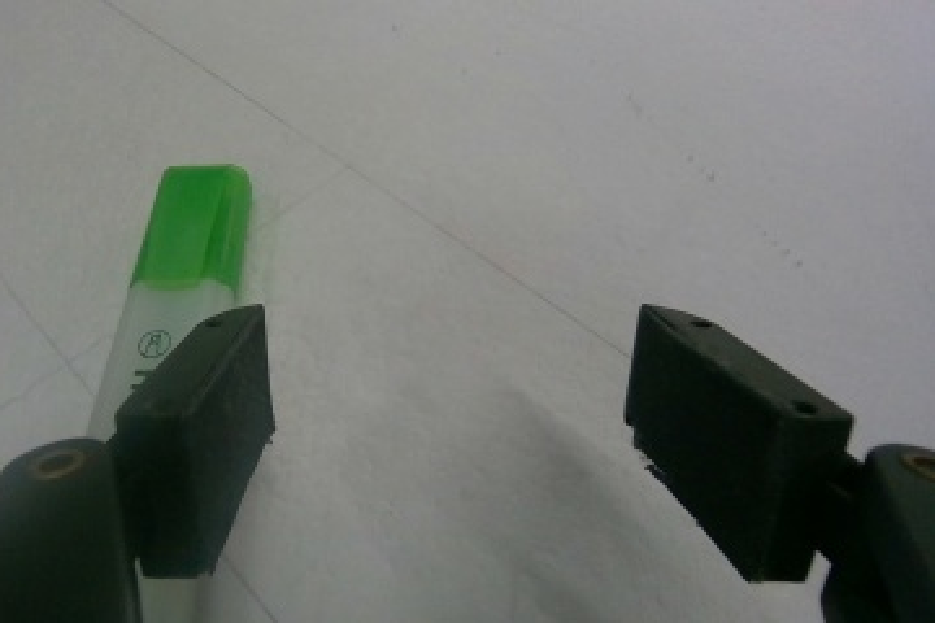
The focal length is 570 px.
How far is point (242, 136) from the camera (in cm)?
18.0
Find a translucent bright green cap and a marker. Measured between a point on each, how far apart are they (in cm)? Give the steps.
Translucent bright green cap: pixel (190, 253), depth: about 13.6 cm
Marker: pixel (183, 286), depth: about 13.1 cm
Difference in the image plane: about 0.8 cm
Depth difference = 13.6 - 13.1 = 0.5 cm
Distance = sqrt(difference in the image plane^2 + depth difference^2) = sqrt(0.8^2 + 0.5^2) = 0.9 cm
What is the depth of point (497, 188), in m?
0.168
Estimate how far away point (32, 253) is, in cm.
15.4
